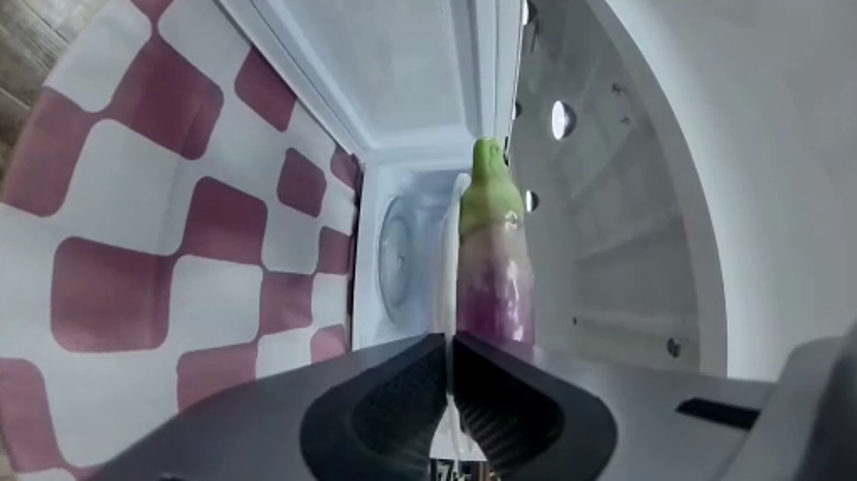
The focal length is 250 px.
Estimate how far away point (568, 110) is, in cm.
296.6
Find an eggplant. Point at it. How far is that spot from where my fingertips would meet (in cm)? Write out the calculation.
Where the fingertips would meet: pixel (457, 321), depth ≈ 11.0 cm
Eggplant: pixel (492, 258), depth ≈ 11.1 cm
Forward = object depth - fingertip depth = 11.1 - 11.0 = 0.1 cm
Right of the fingertips ≈ 1.5 cm
Down from the fingertips ≈ -2.9 cm
Total distance = √(forward² + right² + down²) = √(0.1² + 1.5² + (-2.9)²) = 3.3 cm
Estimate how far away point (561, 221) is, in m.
5.46
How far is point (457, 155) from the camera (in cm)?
39.0
